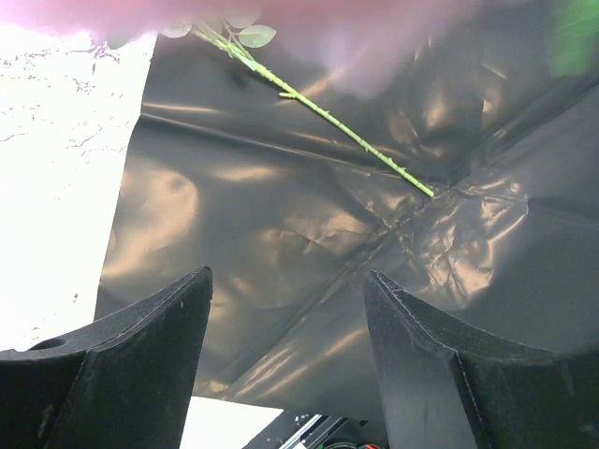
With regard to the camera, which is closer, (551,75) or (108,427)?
(108,427)

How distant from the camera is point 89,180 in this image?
338mm

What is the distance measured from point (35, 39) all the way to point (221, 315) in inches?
11.96

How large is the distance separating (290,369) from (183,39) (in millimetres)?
339

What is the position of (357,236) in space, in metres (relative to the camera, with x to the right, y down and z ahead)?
(0.057, 0.007, 0.377)

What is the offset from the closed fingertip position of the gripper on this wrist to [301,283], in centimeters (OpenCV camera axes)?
(0.6, 3.7, 22.2)

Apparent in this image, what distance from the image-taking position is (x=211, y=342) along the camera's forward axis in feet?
1.185

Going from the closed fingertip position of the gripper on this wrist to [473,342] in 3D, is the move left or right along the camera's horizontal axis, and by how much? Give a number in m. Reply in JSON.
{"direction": "right", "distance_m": 0.042}

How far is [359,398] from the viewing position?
0.385m

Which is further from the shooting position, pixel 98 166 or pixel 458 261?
pixel 458 261

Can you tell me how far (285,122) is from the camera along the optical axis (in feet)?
1.180

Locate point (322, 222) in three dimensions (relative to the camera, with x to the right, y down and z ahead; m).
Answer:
(0.021, -0.007, 0.371)

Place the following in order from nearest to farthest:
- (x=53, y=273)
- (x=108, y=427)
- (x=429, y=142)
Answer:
(x=108, y=427), (x=53, y=273), (x=429, y=142)

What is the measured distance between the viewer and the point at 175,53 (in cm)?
34.2

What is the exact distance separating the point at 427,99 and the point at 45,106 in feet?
1.208

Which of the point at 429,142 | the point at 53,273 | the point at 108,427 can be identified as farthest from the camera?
the point at 429,142

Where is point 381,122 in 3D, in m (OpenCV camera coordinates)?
(0.081, -0.109, 0.374)

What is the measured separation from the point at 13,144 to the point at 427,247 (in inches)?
16.14

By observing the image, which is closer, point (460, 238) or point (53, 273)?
point (53, 273)

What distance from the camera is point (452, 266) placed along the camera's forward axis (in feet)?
1.285

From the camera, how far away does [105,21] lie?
13.11 inches

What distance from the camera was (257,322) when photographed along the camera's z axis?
36.7 centimetres

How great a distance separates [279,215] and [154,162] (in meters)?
0.128

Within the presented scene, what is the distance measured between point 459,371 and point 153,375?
0.240ft

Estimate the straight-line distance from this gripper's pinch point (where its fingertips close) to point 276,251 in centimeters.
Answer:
21.8

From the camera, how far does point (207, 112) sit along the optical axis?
0.349 m

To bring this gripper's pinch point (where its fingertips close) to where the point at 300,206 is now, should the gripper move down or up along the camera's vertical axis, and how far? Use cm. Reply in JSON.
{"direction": "up", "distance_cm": 4.1}
